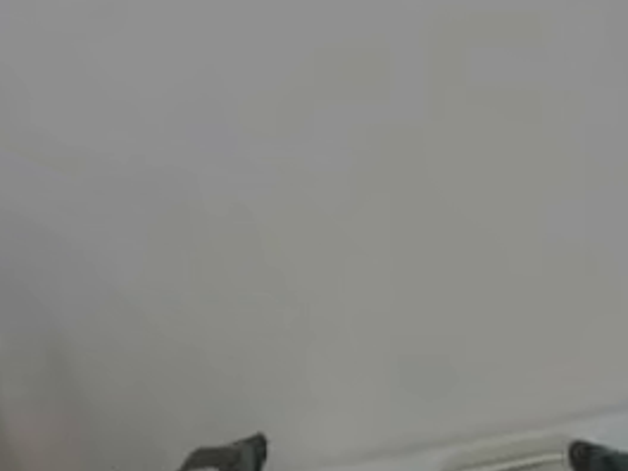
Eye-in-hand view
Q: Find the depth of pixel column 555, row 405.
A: It's roughly 67.1 cm from the lens.
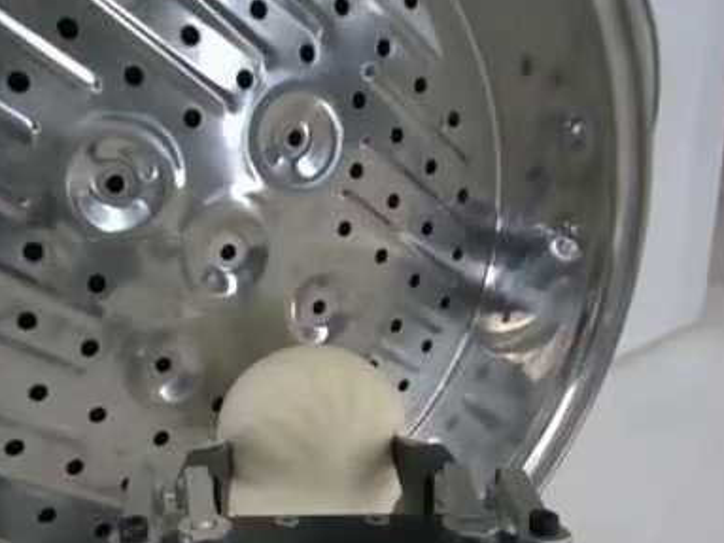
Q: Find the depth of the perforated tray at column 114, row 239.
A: It's roughly 21.6 cm from the lens.
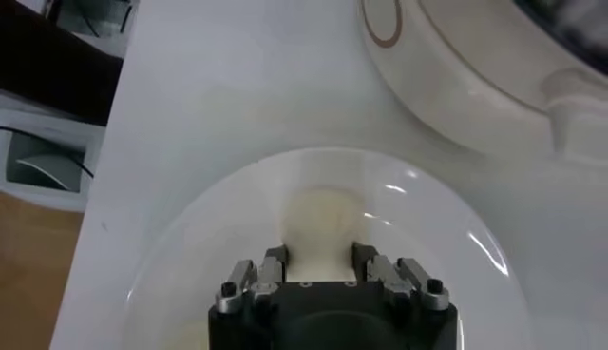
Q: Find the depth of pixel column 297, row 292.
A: It's roughly 15.3 cm from the lens.
